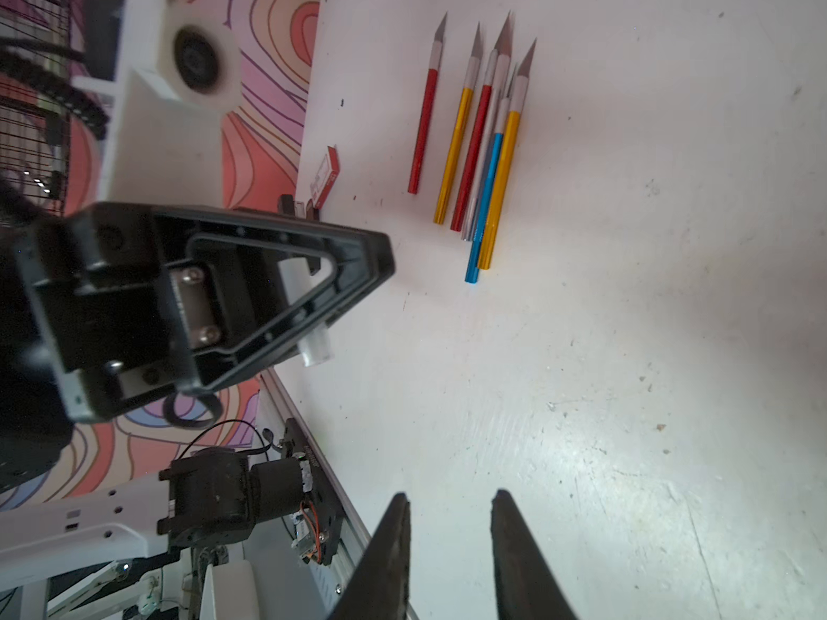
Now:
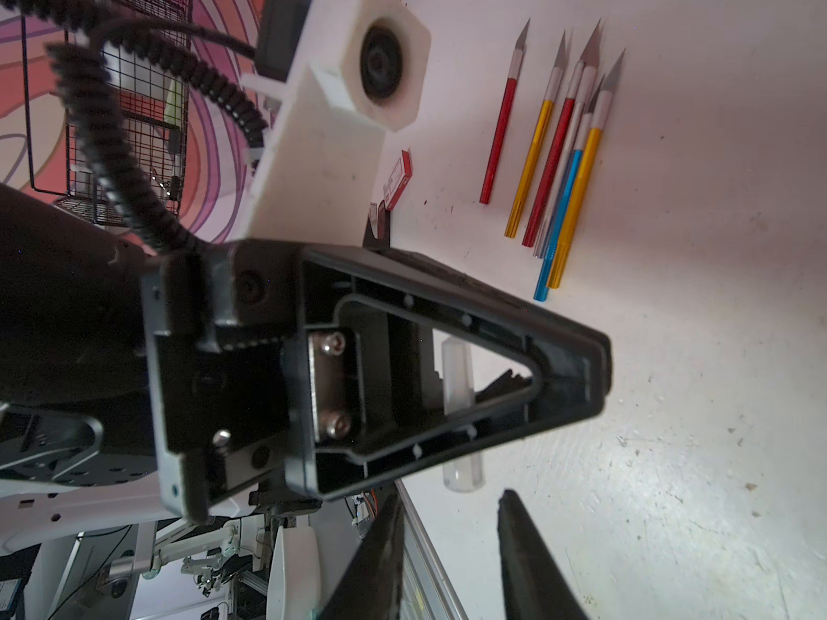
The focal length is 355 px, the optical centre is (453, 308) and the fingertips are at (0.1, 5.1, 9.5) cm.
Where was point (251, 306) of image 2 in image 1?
[115, 251]
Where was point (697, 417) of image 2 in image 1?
[613, 372]
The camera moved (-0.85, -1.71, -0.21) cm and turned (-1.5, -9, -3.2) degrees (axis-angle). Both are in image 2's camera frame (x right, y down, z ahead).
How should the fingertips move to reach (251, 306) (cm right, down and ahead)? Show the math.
Match in image 1: (115, 251)
Lens distortion: small
With the camera's turn undone = (115, 251) rotated by (1.5, 9, 3.2) degrees = (210, 234)
Disparity in y = 234 - 306 = -72 px
Pixels from centre = 234 - 308 = -74 px
Depth = (focal length * move down - pixels from centre * move ahead) / disparity = (355 * (-1.71) - (-74) * (-0.21)) / (-72) = (-607.05 - 15.54) / (-72) = -622.59 / (-72) = 8.6 cm
Right of the camera = (x - centre x) * depth / focal length = (251 - 453) * 8.6 / 355 = -4.9 cm
Down from the camera = (y - centre y) * depth / focal length = (306 - 308) * 8.6 / 355 = 0.0 cm
Offset = (right, down, depth) - fingertips = (-4.9, 0.0, 8.6) - (0.1, 5.1, 9.5) = (-5.0, -5.1, -0.9) cm
Between the fingers? no
